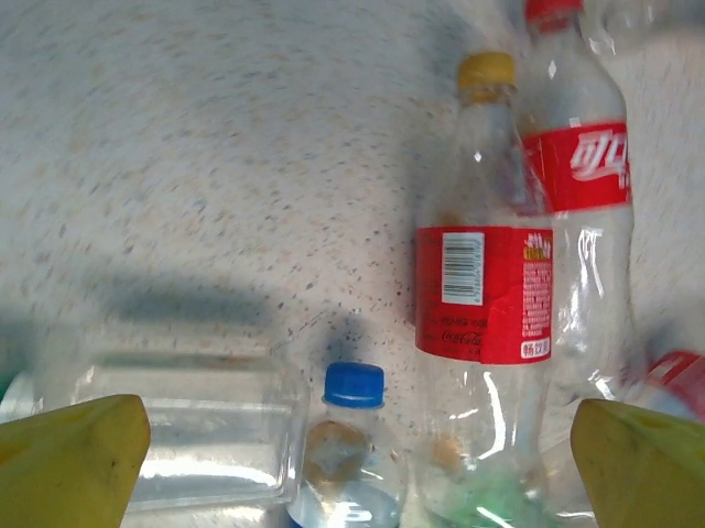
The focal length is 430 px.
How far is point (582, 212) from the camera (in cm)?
22.8
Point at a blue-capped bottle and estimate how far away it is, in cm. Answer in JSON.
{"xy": [356, 472], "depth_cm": 21.7}
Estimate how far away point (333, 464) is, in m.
0.216
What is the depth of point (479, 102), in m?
0.224
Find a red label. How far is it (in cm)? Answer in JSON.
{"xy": [483, 277], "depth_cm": 19.8}
